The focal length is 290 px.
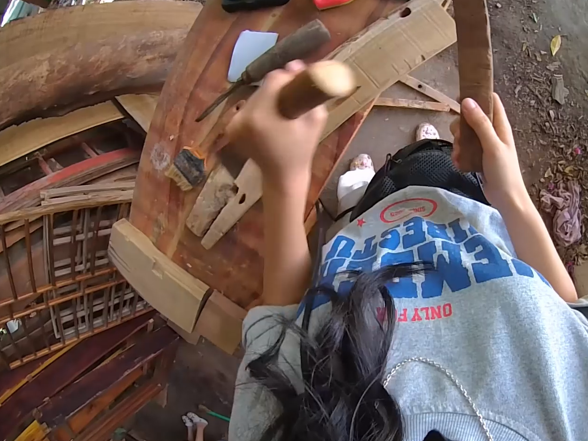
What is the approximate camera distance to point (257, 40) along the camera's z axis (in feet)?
1.160

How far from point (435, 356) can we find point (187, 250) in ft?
1.476

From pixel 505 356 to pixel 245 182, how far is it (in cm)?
36.7

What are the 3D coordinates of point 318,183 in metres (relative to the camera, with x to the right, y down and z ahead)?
(0.033, -0.051, 0.396)

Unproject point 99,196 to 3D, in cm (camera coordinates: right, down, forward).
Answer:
(-82.2, -11.6, 99.6)

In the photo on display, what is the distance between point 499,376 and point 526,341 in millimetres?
31

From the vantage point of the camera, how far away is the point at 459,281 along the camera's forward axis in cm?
19.7

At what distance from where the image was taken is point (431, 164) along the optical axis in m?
0.341

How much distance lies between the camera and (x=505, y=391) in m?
0.122

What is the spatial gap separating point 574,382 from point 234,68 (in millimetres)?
511

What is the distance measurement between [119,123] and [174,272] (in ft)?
4.439

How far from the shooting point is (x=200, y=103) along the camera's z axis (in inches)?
16.08

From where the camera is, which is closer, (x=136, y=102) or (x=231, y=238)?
(x=231, y=238)

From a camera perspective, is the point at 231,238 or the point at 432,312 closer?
the point at 432,312

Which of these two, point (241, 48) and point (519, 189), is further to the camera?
point (241, 48)

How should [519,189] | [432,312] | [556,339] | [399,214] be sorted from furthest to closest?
[399,214] > [519,189] > [432,312] > [556,339]

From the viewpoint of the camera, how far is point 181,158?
0.428m

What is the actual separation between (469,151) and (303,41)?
0.785 feet

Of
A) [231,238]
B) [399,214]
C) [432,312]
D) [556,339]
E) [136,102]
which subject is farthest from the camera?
[136,102]

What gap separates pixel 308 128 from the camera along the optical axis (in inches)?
9.03

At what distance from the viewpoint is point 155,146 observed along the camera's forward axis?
457 mm

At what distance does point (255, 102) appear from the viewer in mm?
204

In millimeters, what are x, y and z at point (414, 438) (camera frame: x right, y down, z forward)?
(66, 134, 127)
